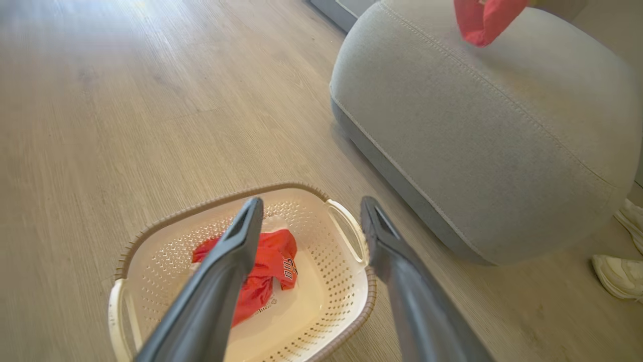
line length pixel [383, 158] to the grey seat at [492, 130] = 230 mm
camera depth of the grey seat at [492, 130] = 379 mm
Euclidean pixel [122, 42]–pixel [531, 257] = 1150 mm
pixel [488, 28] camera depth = 364 mm
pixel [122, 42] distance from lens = 716 mm
